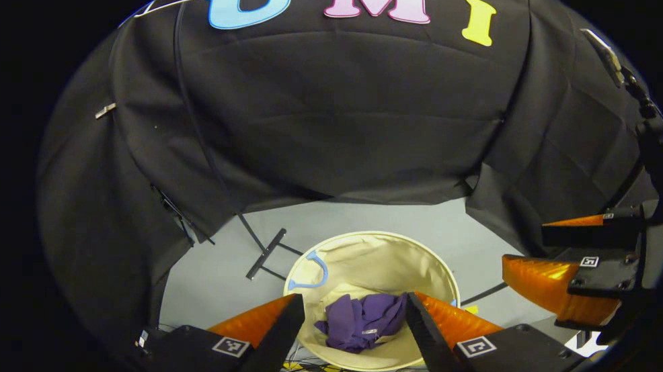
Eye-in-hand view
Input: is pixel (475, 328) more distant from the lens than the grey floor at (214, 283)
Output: No.
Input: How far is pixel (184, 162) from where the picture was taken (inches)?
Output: About 30.5 in.
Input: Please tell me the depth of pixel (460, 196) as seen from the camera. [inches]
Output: About 40.2 in.
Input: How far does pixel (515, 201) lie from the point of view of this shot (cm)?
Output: About 81.6 cm.
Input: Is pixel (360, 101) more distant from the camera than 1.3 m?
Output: No.
